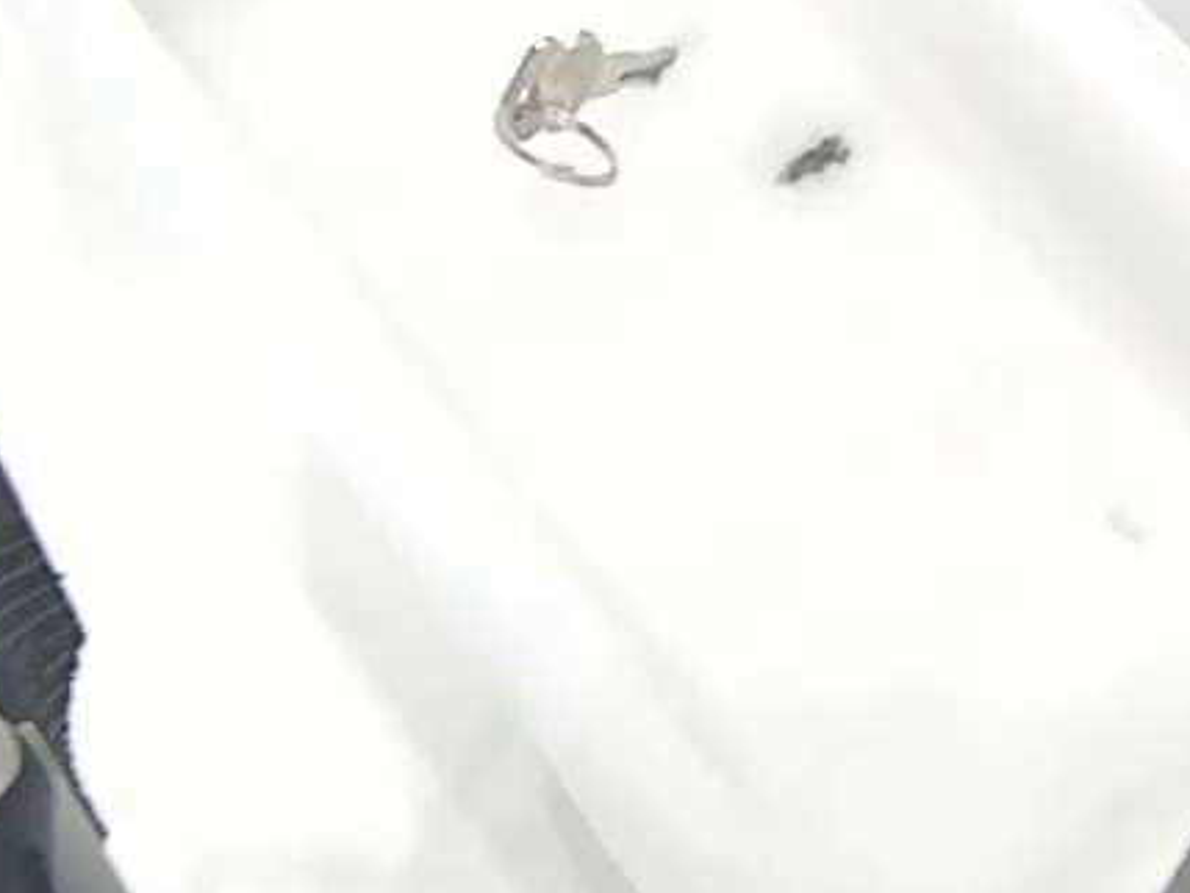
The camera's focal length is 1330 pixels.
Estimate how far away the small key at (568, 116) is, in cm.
28.3
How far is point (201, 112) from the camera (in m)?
0.243
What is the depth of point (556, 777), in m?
0.246
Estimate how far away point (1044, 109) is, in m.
0.255
